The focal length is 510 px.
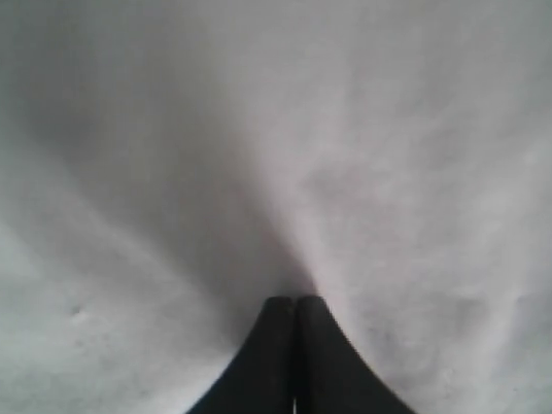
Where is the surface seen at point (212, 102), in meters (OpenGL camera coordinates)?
(-0.013, 0.022, -0.105)

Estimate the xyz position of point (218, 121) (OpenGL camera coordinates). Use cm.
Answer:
(-1.2, 1.8, -10.6)

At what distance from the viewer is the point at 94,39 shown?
0.332ft

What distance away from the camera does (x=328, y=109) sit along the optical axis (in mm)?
107

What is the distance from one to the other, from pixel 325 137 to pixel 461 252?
0.040 m

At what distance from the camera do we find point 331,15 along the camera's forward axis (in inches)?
4.02

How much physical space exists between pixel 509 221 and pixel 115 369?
9.2cm

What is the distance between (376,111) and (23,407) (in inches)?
3.91

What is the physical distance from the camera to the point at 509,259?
112 millimetres

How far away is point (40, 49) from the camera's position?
10.0cm

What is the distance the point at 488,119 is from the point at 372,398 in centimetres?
6.5

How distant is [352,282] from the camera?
11.4cm

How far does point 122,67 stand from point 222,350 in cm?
6.5

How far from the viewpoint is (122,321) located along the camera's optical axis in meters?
0.113

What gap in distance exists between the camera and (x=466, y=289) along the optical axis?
0.113 metres

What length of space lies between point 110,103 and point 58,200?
0.92 inches

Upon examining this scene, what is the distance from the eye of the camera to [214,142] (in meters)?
0.107

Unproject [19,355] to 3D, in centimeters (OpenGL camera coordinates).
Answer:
(-5.5, -3.2, -11.2)
